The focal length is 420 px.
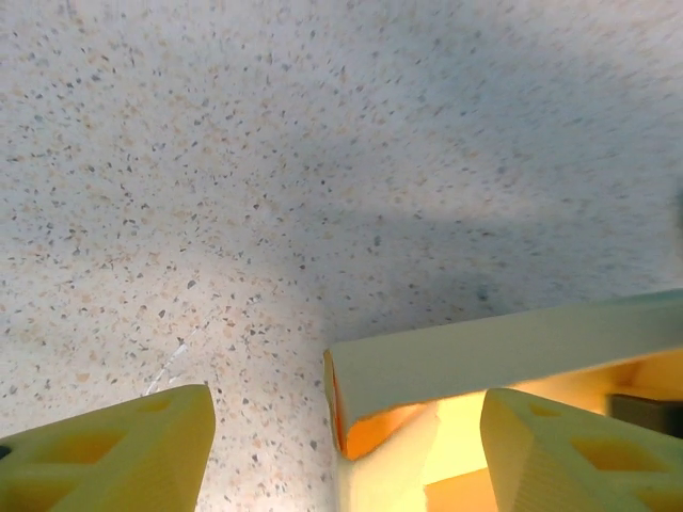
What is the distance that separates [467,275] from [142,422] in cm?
18.4

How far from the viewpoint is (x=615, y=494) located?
0.177 feet

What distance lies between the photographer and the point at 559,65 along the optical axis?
9.97 inches

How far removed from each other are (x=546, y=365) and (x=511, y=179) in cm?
13.5

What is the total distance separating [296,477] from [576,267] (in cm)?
18.9

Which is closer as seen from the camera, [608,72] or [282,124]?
[282,124]

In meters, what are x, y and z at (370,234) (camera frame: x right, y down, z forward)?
(0.015, -0.011, 0.218)

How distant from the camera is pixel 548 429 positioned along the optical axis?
0.070 meters

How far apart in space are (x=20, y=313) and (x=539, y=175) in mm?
275

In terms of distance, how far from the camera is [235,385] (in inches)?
7.72

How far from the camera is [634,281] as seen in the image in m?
0.241

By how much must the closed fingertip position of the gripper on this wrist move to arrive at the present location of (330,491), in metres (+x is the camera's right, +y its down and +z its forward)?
(-0.007, 0.078, 0.104)

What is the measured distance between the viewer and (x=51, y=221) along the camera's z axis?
0.631 feet

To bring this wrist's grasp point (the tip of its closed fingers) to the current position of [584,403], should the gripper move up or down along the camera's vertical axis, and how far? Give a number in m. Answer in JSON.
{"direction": "down", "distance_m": 0.031}

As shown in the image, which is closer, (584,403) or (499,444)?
(499,444)

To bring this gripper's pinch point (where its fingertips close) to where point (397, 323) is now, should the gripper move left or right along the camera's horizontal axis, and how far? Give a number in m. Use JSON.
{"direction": "right", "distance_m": 0.027}

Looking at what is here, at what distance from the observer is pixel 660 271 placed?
24.5cm

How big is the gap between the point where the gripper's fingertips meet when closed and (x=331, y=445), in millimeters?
121

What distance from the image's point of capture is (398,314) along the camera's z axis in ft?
0.704

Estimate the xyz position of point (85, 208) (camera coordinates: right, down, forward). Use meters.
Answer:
(-0.121, -0.022, 0.196)

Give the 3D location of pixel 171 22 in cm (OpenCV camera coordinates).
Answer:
(-8.9, -12.2, 21.5)

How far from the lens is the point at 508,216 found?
23.3 cm

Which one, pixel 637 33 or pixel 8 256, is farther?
pixel 637 33

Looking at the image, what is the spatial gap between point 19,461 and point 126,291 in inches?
5.65

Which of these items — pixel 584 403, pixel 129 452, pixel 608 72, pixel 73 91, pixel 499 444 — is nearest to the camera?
pixel 129 452

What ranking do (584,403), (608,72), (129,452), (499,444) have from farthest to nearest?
(608,72), (584,403), (499,444), (129,452)

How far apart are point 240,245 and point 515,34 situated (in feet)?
0.683
